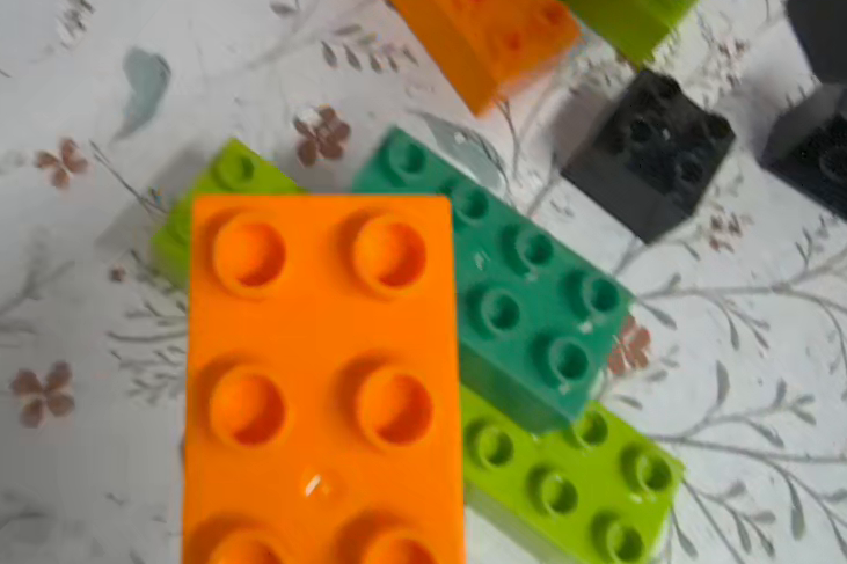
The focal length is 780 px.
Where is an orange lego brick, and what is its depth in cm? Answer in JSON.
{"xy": [322, 437], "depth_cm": 8.1}
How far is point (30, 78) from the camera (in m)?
0.20
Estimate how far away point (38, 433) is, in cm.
17.4
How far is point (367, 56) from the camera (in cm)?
22.3
